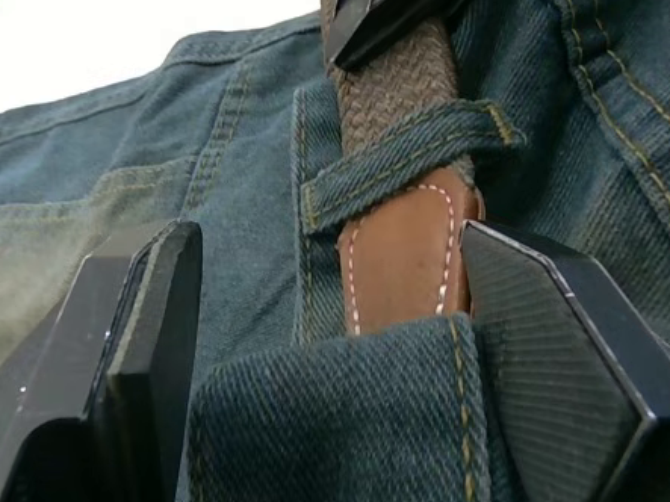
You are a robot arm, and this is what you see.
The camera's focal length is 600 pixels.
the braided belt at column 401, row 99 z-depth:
14.5 cm
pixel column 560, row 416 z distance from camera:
6.8 cm
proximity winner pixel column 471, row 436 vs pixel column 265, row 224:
pixel column 471, row 436
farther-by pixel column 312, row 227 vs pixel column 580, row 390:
8.4 cm
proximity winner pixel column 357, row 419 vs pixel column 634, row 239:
pixel column 357, row 419
